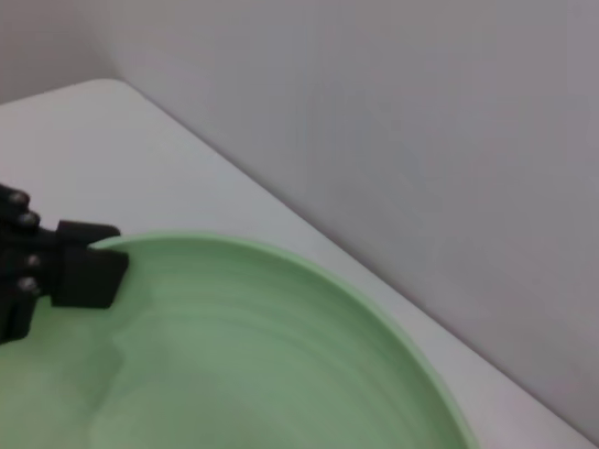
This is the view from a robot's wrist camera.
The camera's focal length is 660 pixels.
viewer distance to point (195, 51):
55 cm
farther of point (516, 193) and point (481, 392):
Point (481, 392)
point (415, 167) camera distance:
44 cm
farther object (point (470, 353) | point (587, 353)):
Point (470, 353)
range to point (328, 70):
45 cm
